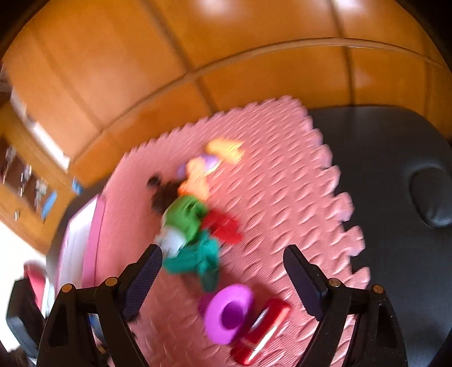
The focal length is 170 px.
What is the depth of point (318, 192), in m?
0.188
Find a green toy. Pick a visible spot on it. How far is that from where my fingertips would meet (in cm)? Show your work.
Where the fingertips would meet: pixel (223, 244), depth ≈ 12.9 cm
Green toy: pixel (186, 213), depth ≈ 17.7 cm
Forward = object depth − fingertip depth = 17.7 − 12.9 = 4.8 cm
Right of the fingertips ≈ -3.9 cm
Down from the fingertips ≈ -1.9 cm
Total distance = √(forward² + right² + down²) = √(4.8² + (-3.9)² + (-1.9)²) = 6.5 cm
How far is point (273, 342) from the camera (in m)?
0.112
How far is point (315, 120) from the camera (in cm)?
28.6
